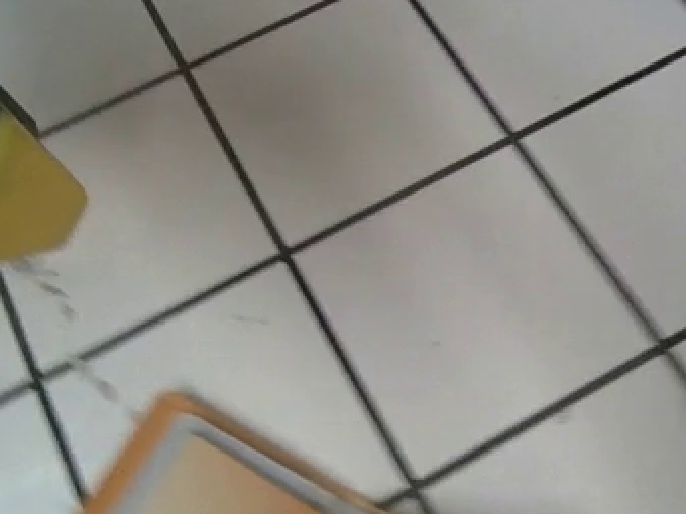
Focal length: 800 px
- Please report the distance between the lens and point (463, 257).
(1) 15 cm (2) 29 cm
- (2) 29 cm
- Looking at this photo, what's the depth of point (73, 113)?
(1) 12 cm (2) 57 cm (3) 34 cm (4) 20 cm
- (3) 34 cm
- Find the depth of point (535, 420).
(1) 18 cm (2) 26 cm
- (2) 26 cm
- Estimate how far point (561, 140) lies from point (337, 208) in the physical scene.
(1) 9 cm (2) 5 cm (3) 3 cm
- (1) 9 cm
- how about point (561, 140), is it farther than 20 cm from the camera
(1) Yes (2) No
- (1) Yes
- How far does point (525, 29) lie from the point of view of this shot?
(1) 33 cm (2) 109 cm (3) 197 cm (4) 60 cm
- (1) 33 cm
